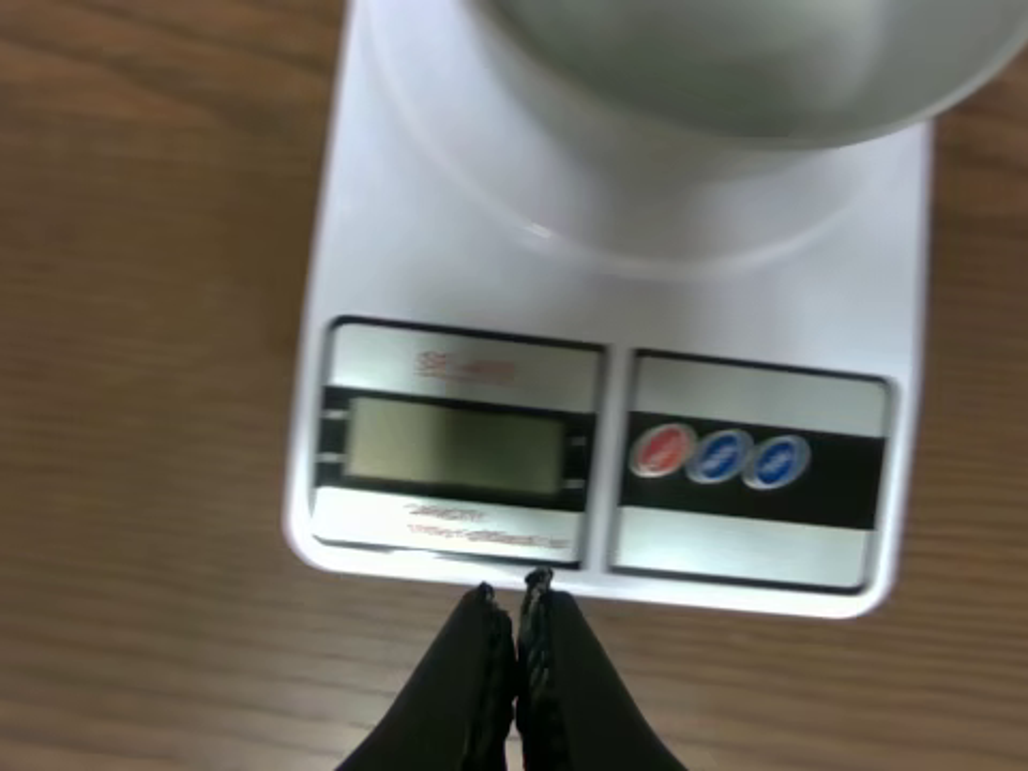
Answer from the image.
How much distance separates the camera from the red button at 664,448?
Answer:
Roughly 17.1 centimetres from the viewpoint.
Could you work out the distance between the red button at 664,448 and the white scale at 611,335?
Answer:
About 3.1 centimetres apart.
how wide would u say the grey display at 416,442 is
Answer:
Maybe 1.8 centimetres.
